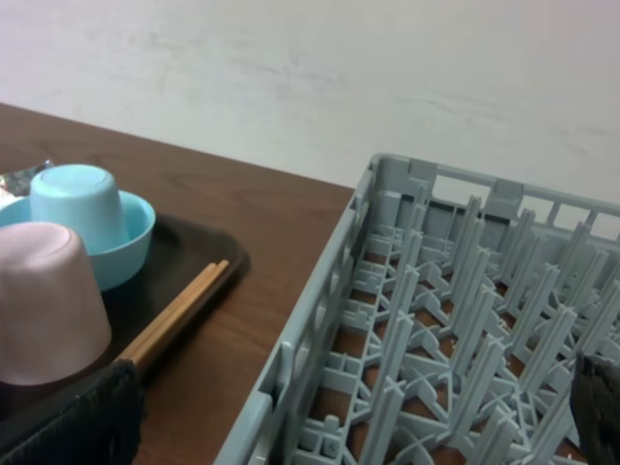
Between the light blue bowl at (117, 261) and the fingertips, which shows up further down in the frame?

the fingertips

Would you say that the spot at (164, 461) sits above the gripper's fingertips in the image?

no

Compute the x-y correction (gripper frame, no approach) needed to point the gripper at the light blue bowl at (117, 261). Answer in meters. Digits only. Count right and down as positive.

-0.181, 0.086

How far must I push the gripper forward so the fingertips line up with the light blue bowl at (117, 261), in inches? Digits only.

8.9

